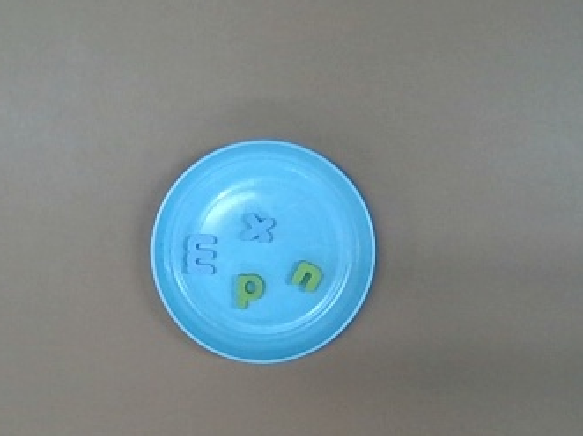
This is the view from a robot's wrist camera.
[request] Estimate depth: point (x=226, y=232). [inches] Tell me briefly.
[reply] Depth: 24.7 inches.
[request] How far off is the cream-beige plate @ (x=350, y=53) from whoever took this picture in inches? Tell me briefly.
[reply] I can't tell, because I don't see any cream-beige plate.
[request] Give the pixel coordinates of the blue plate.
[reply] (x=340, y=192)
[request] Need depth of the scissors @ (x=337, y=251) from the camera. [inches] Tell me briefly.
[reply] I'd need a view that shows the scissors, and this one doesn't.
